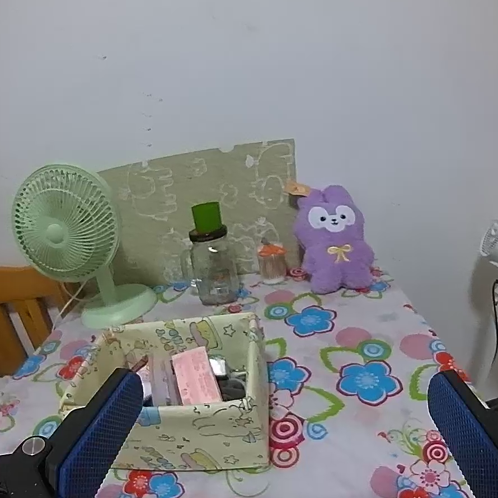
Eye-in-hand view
the purple plush rabbit est. width: 11.8 centimeters
